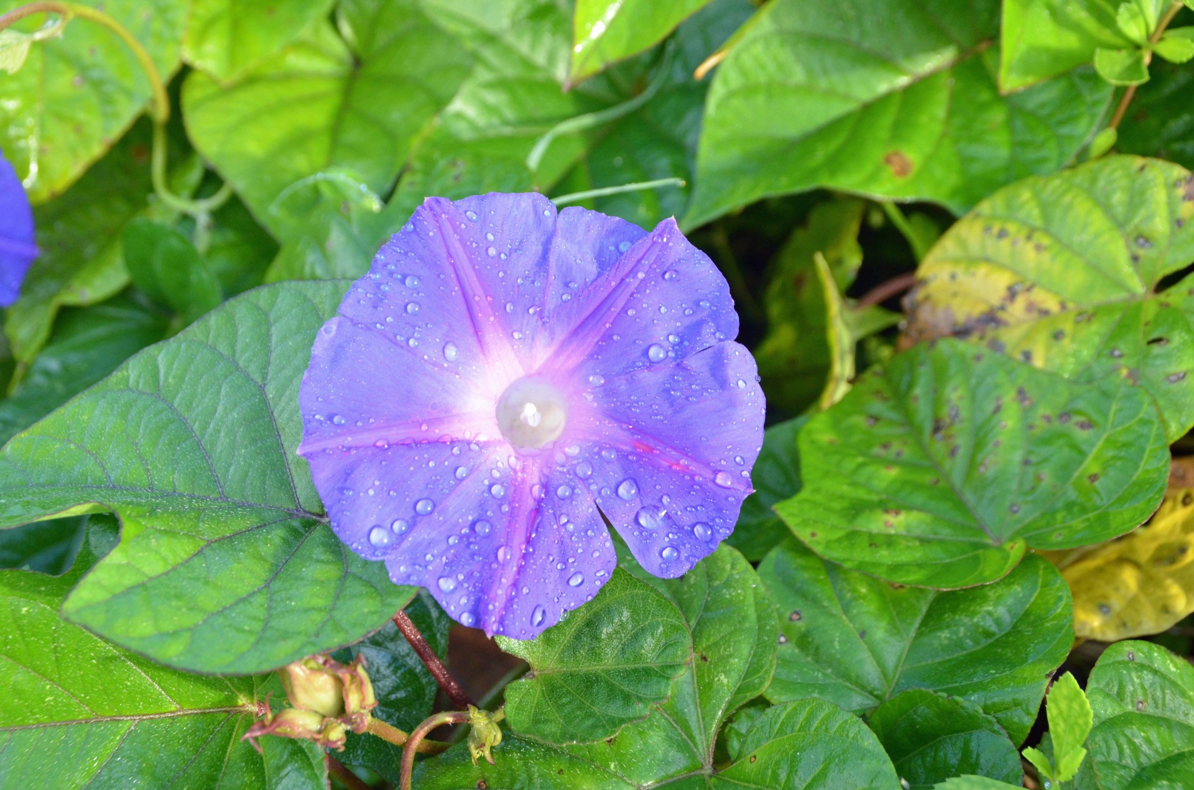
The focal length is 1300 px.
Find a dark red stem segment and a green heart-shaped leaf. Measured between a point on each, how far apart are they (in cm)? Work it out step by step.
Dark red stem segment: at (431, 661), depth ≈ 20.6 cm
Green heart-shaped leaf: at (917, 636), depth ≈ 22.4 cm
Difference in the image plane ≈ 8.2 cm
Depth difference = 22.4 − 20.6 = 1.8 cm
Distance = √(difference in the image plane² + depth difference²) = √(8.2² + 1.8²) = 8.4 cm
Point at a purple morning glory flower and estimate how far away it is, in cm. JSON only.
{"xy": [532, 408], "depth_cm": 21.1}
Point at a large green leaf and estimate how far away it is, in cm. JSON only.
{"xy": [973, 468], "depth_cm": 24.0}
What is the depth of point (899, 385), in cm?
25.5
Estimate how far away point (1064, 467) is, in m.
0.234
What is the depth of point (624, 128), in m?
0.303
